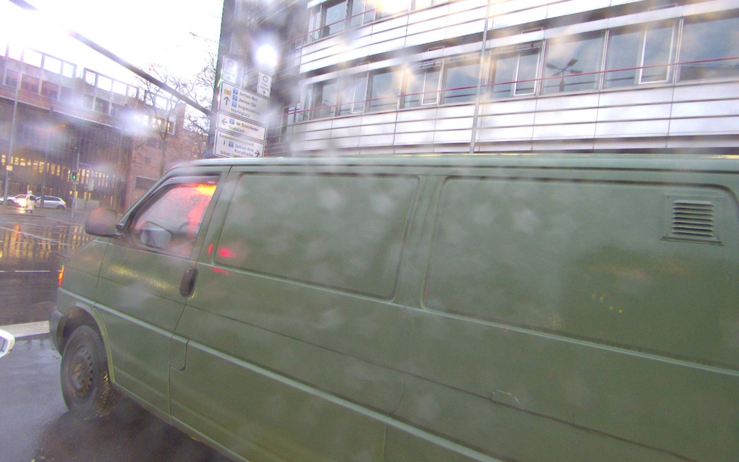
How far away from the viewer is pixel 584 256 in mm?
1155

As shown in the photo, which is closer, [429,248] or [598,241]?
[598,241]

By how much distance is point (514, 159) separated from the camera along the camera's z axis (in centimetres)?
145

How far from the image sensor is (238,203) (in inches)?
82.5

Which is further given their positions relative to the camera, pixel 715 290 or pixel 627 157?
pixel 627 157

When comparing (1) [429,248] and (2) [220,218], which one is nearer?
(1) [429,248]

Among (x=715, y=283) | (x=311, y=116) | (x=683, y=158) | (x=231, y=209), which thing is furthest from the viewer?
(x=231, y=209)

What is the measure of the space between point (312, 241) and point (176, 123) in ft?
51.4

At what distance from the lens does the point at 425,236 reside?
4.57 ft

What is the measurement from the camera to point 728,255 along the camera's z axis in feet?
3.59

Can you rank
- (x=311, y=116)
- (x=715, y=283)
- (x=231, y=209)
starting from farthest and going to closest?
(x=231, y=209) > (x=311, y=116) > (x=715, y=283)

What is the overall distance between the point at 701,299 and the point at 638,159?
1.54 ft

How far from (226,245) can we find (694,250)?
6.39 feet

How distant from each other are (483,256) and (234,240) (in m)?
1.36

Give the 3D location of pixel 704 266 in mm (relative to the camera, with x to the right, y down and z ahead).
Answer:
(974, 70, 1110)

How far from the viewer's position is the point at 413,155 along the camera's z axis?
1684 millimetres

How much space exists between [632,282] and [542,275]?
29 centimetres

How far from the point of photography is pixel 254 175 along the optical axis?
2.11 meters

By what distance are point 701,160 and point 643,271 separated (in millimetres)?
360

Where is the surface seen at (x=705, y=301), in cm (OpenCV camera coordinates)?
(89, 15, 101)

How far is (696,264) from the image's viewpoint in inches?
40.8

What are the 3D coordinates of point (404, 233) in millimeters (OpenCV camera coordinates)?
(124, -29, 1429)

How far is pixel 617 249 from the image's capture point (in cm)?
112
